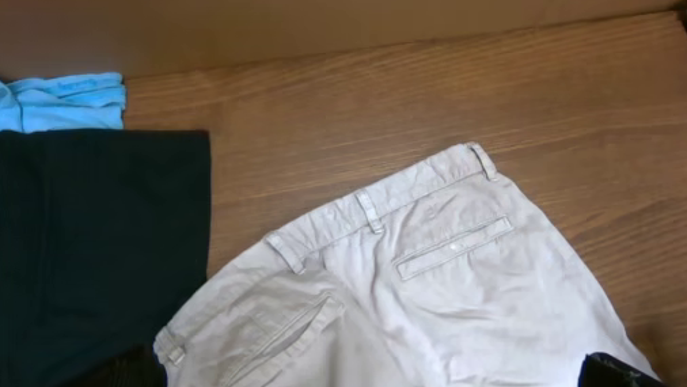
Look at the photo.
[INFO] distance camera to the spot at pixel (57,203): 0.461 meters
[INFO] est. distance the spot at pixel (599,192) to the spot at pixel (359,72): 0.324 meters
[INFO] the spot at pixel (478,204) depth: 0.499 meters
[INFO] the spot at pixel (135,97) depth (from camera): 0.518 meters
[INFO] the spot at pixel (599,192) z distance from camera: 0.510 meters
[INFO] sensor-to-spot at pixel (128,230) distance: 0.458 meters
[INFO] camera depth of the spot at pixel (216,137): 0.509 meters
